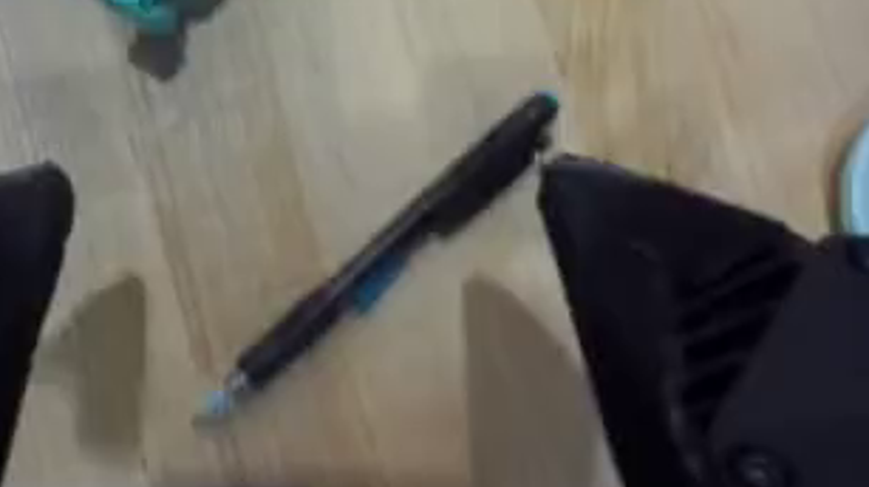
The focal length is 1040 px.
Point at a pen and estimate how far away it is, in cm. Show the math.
Position in the image: (476, 176)
Edge pixels: (206, 420), (556, 107)
Apparent size = sqrt((556 - 206)^2 + (420 - 107)^2) = 470 px
Real size ≈ 14.4 cm
Distance from the camera = focal length * real size / apparent size = 1040 * 14.4 / 470 = 31.9 cm
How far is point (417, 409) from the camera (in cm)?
31.2
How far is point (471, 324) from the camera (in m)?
0.318
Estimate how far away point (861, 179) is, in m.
0.325
